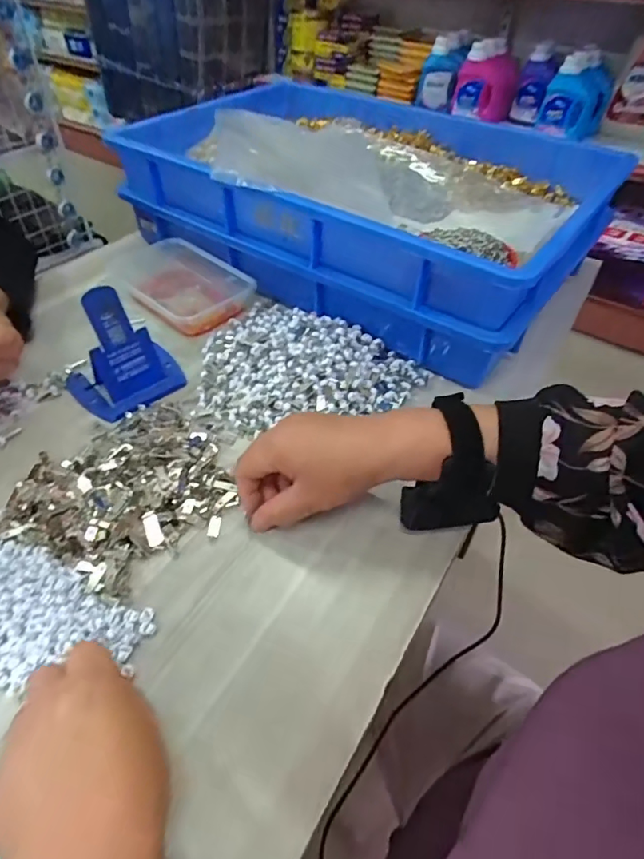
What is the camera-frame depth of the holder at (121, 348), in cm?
48.5
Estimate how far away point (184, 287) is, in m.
0.605
